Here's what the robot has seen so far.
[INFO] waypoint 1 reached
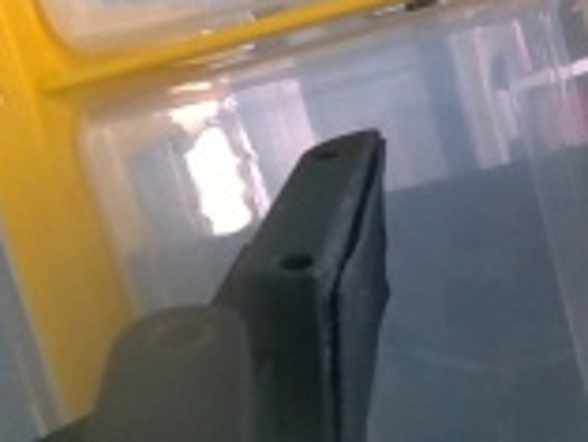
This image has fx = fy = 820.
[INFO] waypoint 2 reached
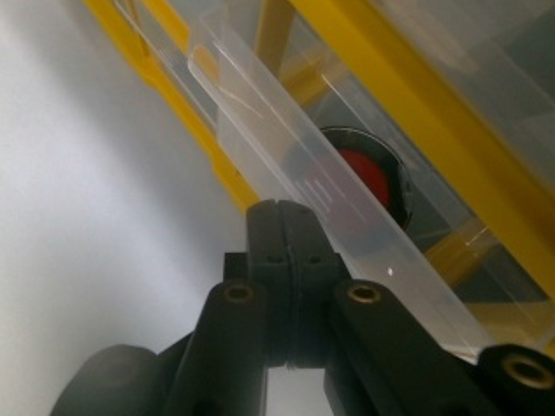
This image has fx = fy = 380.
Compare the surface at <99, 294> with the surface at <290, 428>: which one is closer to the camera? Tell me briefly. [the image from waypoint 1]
The closer one is the surface at <290, 428>.
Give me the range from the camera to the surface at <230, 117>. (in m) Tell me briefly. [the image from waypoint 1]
I'd say 0.129m.
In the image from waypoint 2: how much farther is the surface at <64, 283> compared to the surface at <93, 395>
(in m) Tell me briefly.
Around 0.213m deeper.
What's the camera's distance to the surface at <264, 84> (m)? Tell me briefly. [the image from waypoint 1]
About 0.126m.
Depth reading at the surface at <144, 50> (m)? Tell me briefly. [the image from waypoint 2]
Around 0.285m.
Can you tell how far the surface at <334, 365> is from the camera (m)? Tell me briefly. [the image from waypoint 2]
Depth: 0.076m.
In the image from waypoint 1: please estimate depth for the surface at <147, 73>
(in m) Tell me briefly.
Close to 0.128m.
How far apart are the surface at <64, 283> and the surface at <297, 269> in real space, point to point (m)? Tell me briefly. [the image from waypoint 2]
0.245m
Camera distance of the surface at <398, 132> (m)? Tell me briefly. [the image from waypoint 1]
It's 0.122m away.
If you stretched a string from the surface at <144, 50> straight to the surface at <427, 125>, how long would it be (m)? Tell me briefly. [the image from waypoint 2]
Around 0.256m, point to point.
